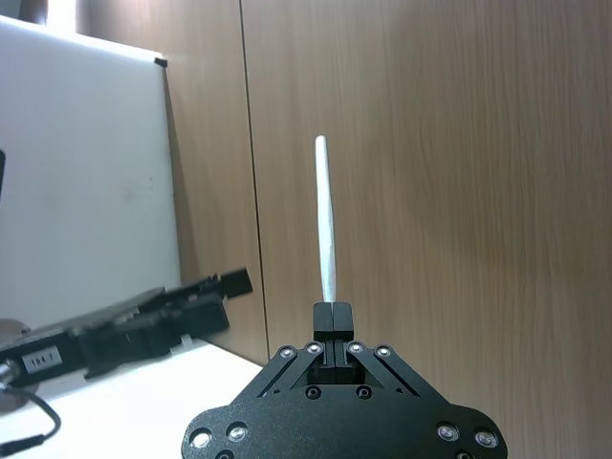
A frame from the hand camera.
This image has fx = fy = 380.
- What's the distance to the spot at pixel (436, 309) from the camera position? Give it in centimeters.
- Approx. 38.2 centimeters
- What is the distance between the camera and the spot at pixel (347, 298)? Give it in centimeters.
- Approx. 48.0 centimeters
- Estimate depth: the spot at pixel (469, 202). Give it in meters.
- Approx. 0.343 meters
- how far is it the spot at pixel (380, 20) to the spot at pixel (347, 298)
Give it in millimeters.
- Approx. 322 millimeters
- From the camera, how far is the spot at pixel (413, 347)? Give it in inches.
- Approx. 16.1 inches
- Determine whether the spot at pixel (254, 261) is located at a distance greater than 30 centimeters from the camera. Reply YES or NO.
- YES
